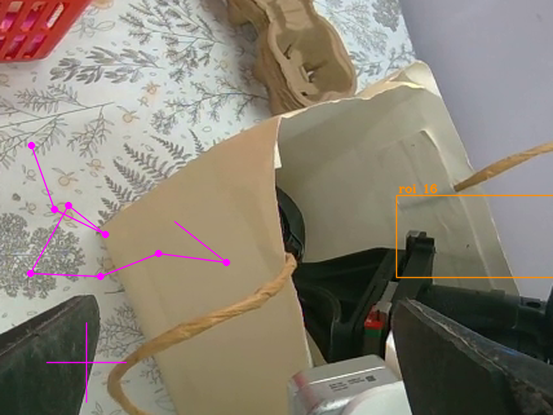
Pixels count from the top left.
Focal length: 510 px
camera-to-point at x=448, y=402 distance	0.108 meters
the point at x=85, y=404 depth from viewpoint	0.387 meters
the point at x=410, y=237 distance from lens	0.292 meters
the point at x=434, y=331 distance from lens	0.119 meters
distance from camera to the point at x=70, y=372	0.122 meters
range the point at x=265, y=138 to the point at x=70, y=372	0.143 meters
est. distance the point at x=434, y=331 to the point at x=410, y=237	0.178 meters
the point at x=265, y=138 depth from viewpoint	0.236 meters
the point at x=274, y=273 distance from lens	0.260 meters
